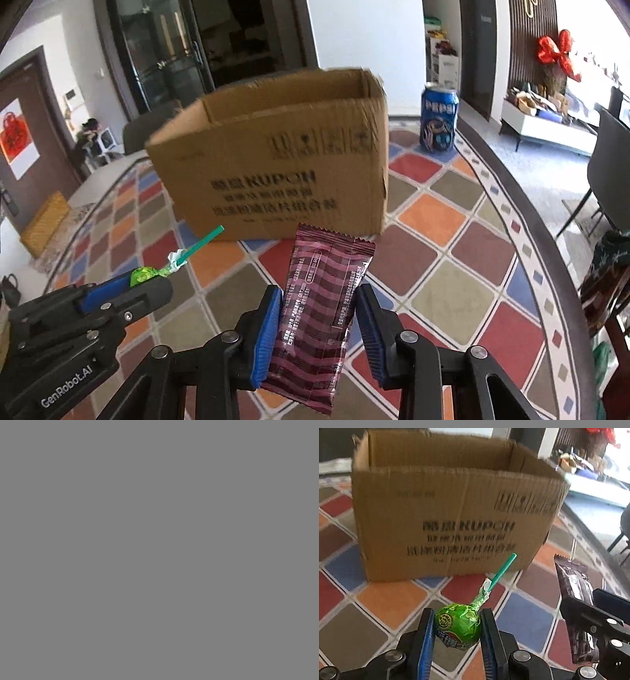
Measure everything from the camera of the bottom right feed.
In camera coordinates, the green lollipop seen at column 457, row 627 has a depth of 0.11m.
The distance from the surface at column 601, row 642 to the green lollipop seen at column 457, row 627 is 0.08m.
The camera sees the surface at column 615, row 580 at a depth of 0.36m.
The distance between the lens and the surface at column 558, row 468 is 2.14m.
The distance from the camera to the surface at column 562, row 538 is 0.42m.
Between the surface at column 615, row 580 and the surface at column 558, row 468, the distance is 2.13m.
